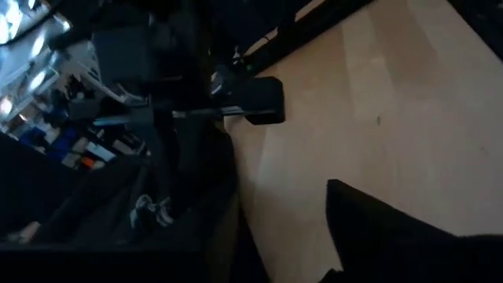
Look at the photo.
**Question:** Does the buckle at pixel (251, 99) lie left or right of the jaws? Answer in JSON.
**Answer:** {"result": "left"}

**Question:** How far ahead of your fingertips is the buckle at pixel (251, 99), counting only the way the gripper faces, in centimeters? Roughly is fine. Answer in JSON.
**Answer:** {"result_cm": 10}

